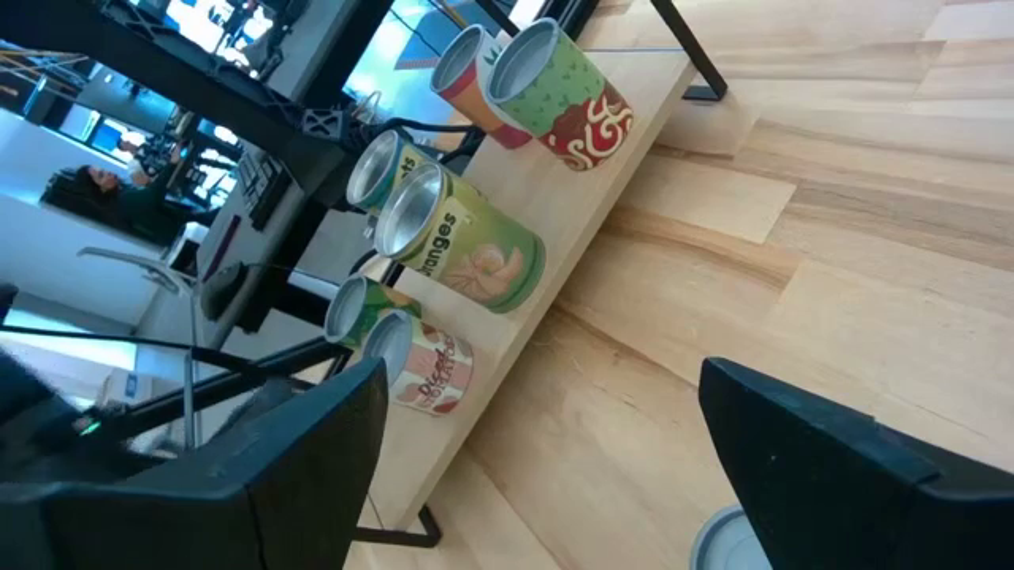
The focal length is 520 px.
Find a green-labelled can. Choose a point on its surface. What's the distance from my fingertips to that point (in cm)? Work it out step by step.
Where the fingertips would meet: pixel (552, 376), depth: about 10.9 cm
Green-labelled can: pixel (365, 301), depth: about 41.6 cm
Forward = object depth - fingertip depth = 41.6 - 10.9 = 30.7 cm
Right of the fingertips: about -12.2 cm
Down from the fingertips: about -0.9 cm
Distance = sqrt(forward^2 + right^2 + down^2) = sqrt(30.7^2 + (-12.2)^2 + (-0.9)^2) = 33.0 cm
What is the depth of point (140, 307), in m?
4.032
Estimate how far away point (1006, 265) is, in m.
0.221
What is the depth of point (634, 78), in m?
0.376
